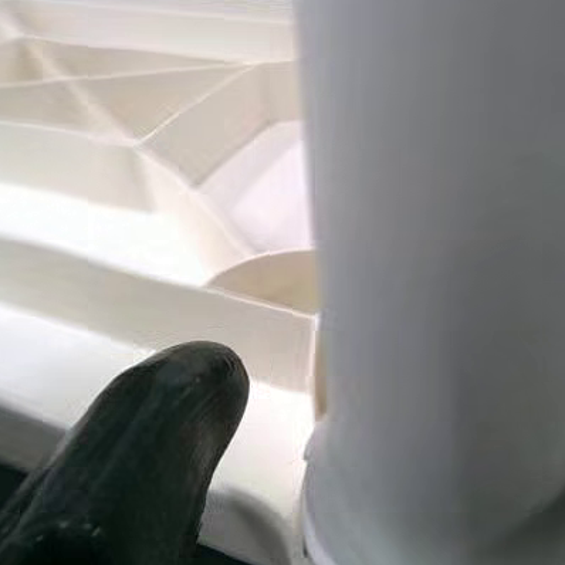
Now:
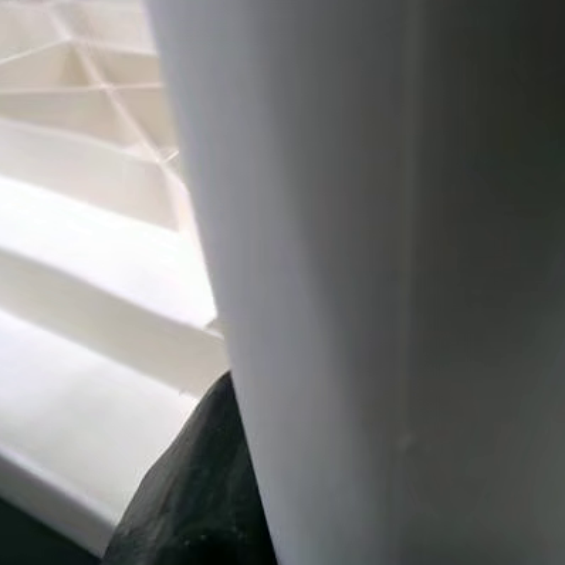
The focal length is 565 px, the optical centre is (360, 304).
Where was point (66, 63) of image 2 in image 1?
[18, 59]
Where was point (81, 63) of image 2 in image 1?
[35, 58]
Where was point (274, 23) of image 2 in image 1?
out of view
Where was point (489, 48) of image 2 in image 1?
out of view
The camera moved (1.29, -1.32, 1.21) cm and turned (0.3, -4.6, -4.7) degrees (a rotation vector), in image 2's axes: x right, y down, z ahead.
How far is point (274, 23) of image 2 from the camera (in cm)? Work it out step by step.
Same point in image 1: out of view, so can't triangulate
Estimated depth ≈ 4.0 cm
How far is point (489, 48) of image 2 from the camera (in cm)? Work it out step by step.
Same point in image 1: out of view, so can't triangulate
Estimated depth ≈ 3.8 cm
